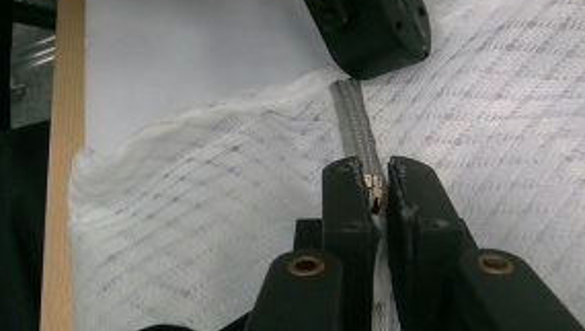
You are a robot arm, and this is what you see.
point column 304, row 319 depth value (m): 0.05
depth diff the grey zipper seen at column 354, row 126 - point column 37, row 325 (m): -0.05
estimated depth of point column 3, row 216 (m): 0.20
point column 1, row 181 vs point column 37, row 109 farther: point column 37, row 109
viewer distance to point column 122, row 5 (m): 0.19
